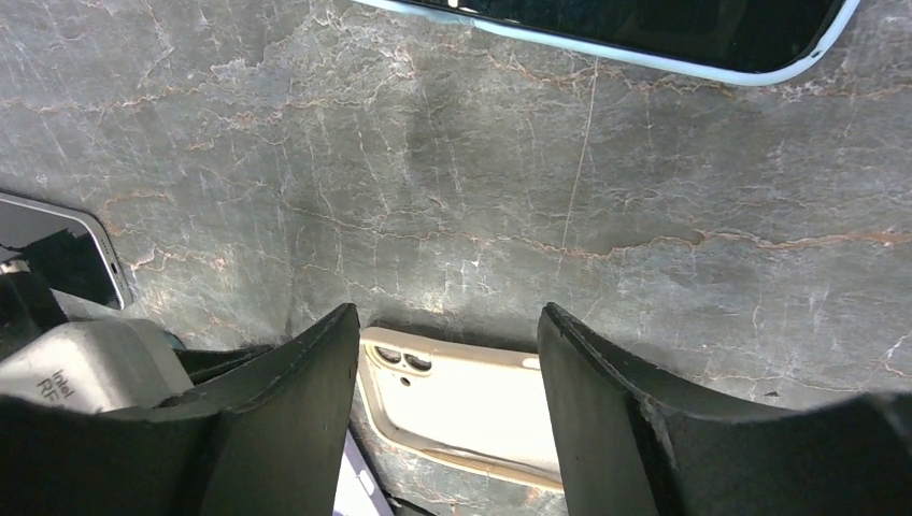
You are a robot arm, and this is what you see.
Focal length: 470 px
[request] How far do I need to slide sideways to line up with the beige phone case at (473, 414)? No need to be exact. Say it as you would aloud.
[reply] Right by one centimetre.
[request] Please report the left/right offset of the light-blue-edged phone at (645, 26) from the gripper. No need to be exact. Say it as you would aloud.
[reply] Right by five centimetres.
[request] What's the approach distance from the fingertips to the light-blue-edged phone at (645, 26)? No need to be exact. Say it as you would aloud.
[reply] Five centimetres.
